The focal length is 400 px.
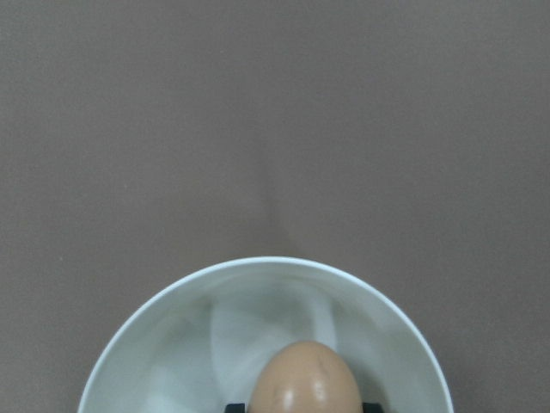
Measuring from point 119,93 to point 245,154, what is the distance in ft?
0.199

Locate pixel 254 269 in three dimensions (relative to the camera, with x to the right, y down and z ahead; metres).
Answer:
(-0.008, 0.022, 0.146)

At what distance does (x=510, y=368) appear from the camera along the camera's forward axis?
6.93 inches

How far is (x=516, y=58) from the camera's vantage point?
182 mm

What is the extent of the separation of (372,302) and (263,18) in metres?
0.130

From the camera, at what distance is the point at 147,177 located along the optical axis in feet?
0.568

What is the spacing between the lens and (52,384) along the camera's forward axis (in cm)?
16.8

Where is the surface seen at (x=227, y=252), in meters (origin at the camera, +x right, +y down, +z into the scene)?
(-0.021, 0.019, 0.173)

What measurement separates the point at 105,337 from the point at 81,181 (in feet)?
0.221

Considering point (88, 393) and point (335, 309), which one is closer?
point (88, 393)

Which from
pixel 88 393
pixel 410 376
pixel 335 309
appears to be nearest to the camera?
pixel 88 393

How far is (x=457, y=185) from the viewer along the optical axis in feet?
0.585

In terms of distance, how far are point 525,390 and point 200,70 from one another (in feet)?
0.661

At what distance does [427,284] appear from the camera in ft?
0.578

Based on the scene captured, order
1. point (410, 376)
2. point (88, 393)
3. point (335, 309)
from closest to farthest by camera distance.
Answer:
point (88, 393), point (410, 376), point (335, 309)

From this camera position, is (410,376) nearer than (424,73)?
Yes

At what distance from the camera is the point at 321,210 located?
17.5 cm

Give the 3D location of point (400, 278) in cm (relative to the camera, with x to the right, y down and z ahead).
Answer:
(5.5, 3.0, 17.6)

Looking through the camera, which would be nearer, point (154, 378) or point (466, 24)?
point (154, 378)

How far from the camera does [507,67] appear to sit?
0.181m

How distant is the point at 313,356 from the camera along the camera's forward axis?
5.77 inches

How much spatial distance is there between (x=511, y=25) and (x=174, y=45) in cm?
15.3

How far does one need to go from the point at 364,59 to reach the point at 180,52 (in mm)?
82
